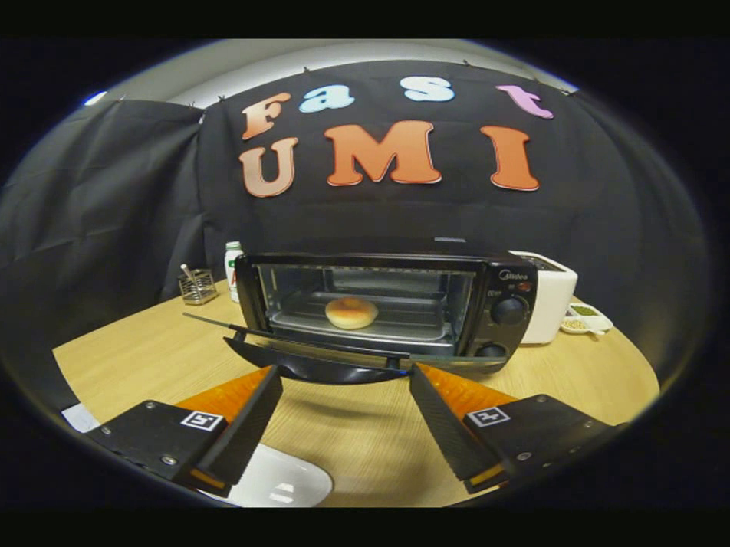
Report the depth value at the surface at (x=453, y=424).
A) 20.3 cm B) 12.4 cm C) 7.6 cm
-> C
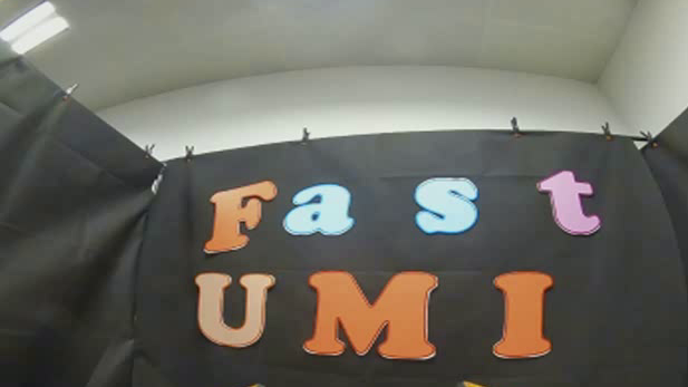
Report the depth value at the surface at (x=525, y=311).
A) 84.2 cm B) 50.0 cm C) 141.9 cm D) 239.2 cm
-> A
